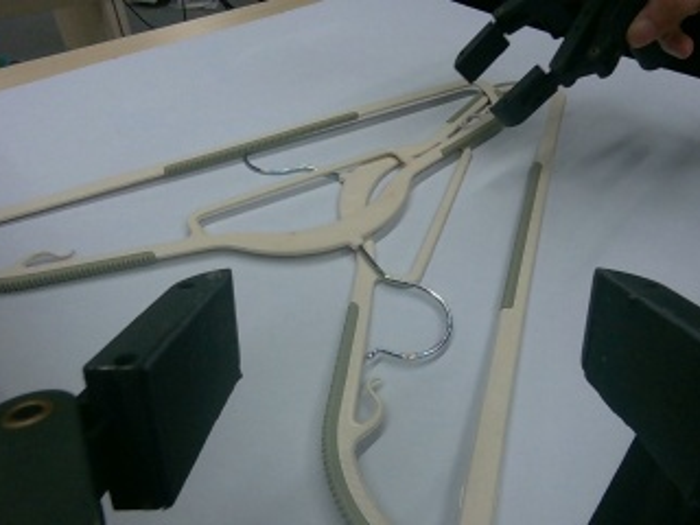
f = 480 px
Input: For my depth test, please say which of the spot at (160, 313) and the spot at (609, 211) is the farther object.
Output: The spot at (609, 211).
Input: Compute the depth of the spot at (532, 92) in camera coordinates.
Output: 293 millimetres.
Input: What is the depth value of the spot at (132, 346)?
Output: 72 millimetres.
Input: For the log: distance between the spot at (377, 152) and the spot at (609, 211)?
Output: 165 millimetres.
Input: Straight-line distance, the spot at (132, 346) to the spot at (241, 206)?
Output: 234 millimetres.
